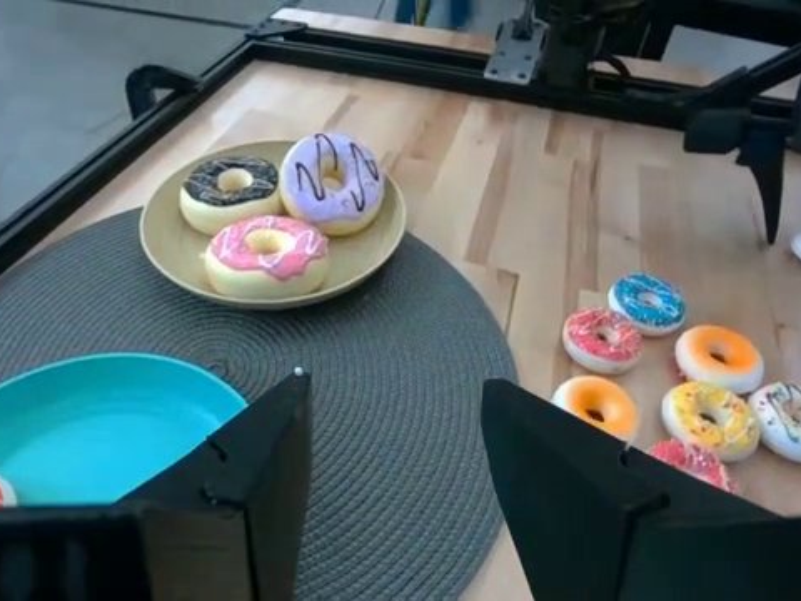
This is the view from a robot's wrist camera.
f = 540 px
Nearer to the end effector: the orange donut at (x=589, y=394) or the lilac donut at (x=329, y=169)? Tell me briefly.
My pick is the orange donut.

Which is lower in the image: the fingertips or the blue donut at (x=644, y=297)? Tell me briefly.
In the image, the fingertips appear lower than the blue donut at (x=644, y=297).

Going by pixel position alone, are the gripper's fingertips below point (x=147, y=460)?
No.

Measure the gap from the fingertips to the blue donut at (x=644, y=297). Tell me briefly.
My estimate: 31.8 cm.

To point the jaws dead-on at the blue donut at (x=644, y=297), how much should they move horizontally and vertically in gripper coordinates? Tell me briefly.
Move 18.6 cm right and 6.5 cm down.

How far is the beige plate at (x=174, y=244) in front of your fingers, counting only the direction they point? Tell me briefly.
Approx. 29.5 cm.

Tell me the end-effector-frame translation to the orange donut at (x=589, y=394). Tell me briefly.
Move 12.5 cm right, 10.0 cm down and 17.9 cm forward.

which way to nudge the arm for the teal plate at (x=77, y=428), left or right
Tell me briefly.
Going by the photo, left.

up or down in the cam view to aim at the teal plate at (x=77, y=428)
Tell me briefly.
Nudge it down.

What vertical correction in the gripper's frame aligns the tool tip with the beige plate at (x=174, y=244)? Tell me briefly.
Go 3.9 cm down.

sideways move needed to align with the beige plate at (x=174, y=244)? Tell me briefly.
Roughly 14.6 cm left.

